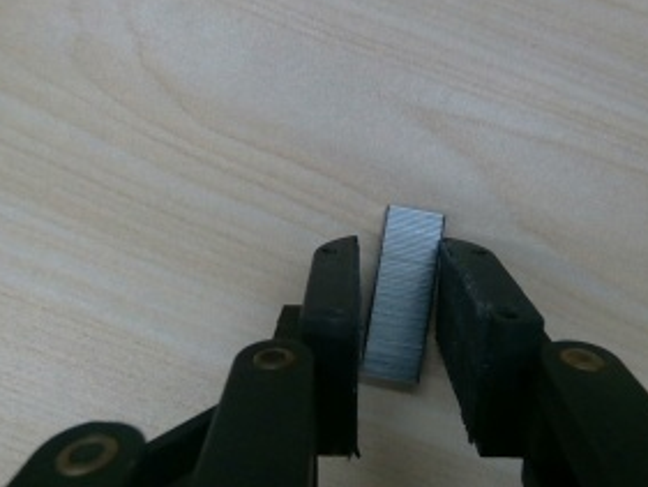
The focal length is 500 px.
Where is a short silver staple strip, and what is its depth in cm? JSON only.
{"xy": [404, 285], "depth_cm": 9.2}
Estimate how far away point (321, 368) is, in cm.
7.2
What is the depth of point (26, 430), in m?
0.108
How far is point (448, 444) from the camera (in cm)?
11.1
